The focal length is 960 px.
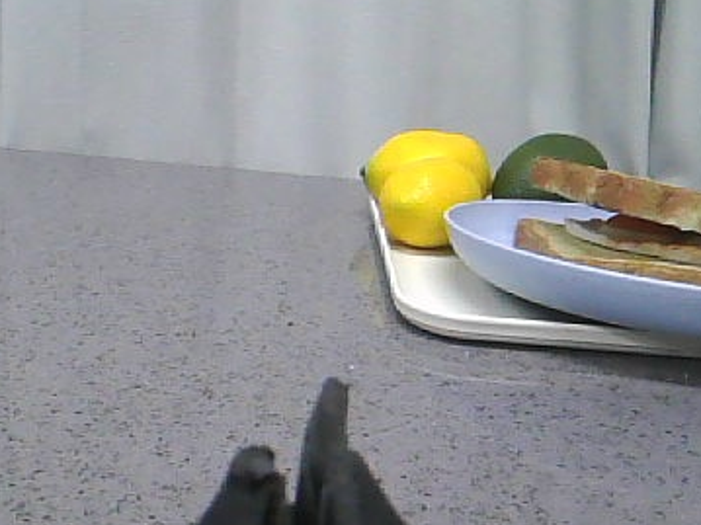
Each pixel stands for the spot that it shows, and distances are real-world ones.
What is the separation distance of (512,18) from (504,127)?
0.09 m

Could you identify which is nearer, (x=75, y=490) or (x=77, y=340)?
(x=75, y=490)

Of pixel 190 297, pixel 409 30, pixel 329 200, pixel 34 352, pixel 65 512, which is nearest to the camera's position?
pixel 65 512

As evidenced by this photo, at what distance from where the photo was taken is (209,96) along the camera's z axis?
2.533 ft

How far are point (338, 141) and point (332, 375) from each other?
41.7cm

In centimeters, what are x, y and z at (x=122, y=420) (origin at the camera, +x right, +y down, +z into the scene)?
(-8.4, 5.8, 34.7)

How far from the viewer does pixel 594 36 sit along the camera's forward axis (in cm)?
77.2

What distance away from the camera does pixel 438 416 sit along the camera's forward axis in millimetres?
381

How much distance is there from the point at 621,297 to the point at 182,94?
1.480 ft

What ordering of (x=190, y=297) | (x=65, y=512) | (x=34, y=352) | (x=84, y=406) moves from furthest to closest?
1. (x=190, y=297)
2. (x=34, y=352)
3. (x=84, y=406)
4. (x=65, y=512)

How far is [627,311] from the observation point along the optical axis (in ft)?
1.42

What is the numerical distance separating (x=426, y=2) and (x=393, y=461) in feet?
1.64

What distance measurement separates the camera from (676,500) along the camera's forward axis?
33.9 cm

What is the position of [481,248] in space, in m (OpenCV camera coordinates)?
(0.064, -0.007, 0.473)

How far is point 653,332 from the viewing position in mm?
452

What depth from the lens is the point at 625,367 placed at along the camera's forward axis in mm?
454

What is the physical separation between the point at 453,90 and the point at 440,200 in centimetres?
23.4

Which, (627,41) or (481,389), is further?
(627,41)

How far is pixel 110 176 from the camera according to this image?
0.72 metres

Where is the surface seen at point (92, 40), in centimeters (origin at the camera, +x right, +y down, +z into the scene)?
(-20.1, -17.3, 74.6)

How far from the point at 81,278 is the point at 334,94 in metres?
0.35

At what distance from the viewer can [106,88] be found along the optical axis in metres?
0.76

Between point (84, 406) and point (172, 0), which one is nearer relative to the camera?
point (84, 406)
